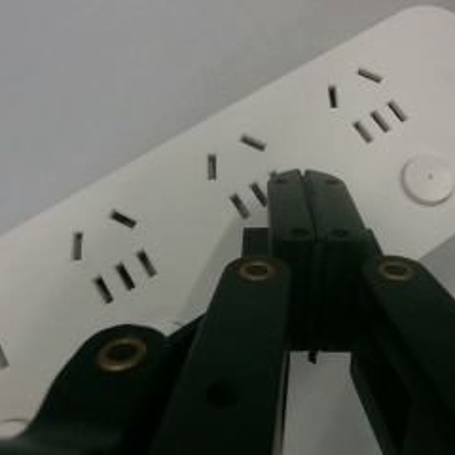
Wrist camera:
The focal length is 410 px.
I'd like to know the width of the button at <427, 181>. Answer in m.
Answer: 0.015 m
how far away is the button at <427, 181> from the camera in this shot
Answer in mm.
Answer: 115 mm
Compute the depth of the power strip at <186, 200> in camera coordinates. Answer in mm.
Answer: 114 mm
